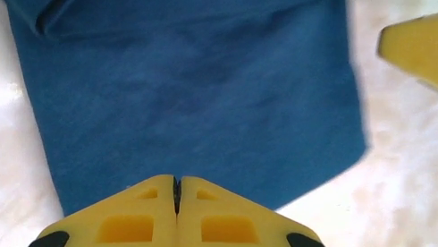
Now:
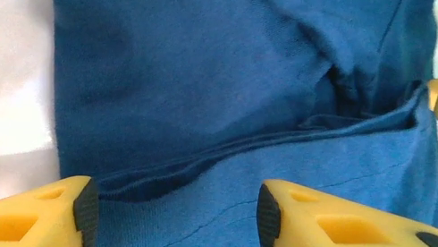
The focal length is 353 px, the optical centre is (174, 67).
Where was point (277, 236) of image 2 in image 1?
on the gripper
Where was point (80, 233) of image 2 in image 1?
on the gripper
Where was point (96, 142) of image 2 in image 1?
out of view
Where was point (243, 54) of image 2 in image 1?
out of view
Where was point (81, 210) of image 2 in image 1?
on the gripper
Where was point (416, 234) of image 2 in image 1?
on the gripper
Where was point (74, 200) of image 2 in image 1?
on the gripper
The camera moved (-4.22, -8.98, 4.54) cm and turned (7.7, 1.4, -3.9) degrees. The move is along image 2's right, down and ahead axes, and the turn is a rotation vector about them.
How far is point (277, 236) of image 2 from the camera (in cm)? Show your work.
Match in image 1: it moves with the camera, so can't triangulate
Estimated depth ≈ 7.9 cm
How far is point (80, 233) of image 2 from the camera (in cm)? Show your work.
Match in image 1: it moves with the camera, so can't triangulate
Estimated depth ≈ 8.0 cm
